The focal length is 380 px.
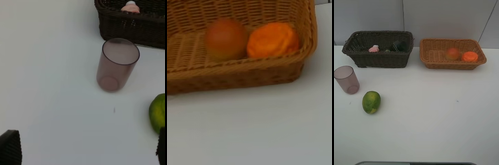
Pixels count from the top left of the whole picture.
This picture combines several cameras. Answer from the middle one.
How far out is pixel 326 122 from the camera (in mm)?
479

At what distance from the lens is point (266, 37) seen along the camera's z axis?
528mm

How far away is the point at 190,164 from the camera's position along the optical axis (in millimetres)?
472

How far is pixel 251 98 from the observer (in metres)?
0.536

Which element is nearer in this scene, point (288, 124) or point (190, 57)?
point (288, 124)

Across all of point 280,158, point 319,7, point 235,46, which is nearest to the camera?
point 280,158

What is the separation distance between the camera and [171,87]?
54.5cm

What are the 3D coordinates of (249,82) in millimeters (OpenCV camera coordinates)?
(0, 0, 535)

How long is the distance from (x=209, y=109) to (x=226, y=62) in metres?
0.077

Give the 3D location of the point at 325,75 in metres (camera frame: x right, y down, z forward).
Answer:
(0.109, -0.010, 0.541)

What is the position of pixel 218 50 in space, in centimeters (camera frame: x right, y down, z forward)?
(-4.6, -4.6, 56.5)

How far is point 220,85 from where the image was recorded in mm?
543

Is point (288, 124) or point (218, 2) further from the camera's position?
point (218, 2)

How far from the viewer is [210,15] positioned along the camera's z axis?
65.3 cm

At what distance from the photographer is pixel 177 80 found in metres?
0.521

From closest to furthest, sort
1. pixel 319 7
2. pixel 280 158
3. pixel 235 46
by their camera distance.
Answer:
1. pixel 280 158
2. pixel 235 46
3. pixel 319 7

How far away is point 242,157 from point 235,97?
0.106m

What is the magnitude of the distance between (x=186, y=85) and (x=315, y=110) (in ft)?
0.595

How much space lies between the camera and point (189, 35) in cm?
66.7

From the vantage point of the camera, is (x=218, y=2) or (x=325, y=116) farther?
(x=218, y=2)

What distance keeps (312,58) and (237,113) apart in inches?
5.68

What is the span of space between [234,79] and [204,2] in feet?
0.580

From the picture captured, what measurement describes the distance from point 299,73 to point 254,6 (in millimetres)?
168
